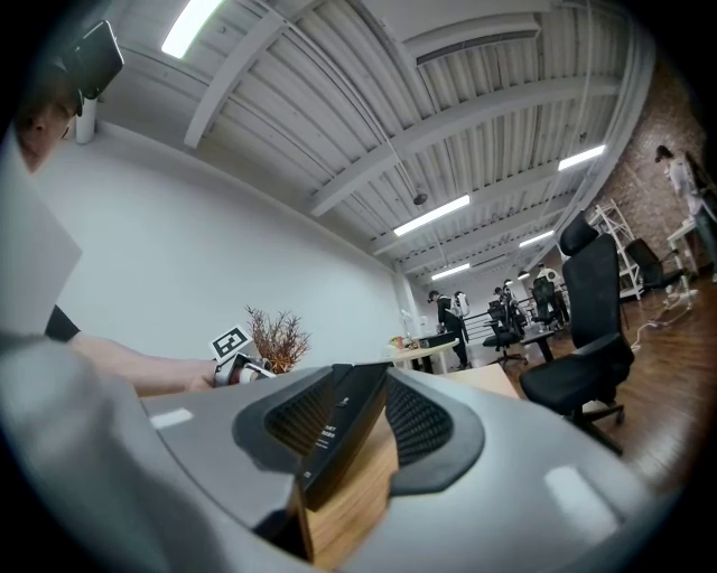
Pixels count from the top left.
Q: Is the spot at (383, 337) farther from the camera than the spot at (272, 251)? Answer in JSON.
A: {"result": true}
Q: Say the depth of the spot at (402, 328). Answer in meters. Roughly is fine. Answer in JSON.
A: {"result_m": 4.0}
Q: distance from camera to the spot at (214, 291), in meters? Roughly is fine. Answer in JSON.
A: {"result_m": 1.1}
Q: the depth at the spot at (499, 344), in meters? Roughly is fine. Answer in JSON.
A: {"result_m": 1.9}
Q: I want to know how far the spot at (263, 278) is from the camera. Answer in meters. Roughly is fine. Answer in JSON.
A: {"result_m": 1.5}
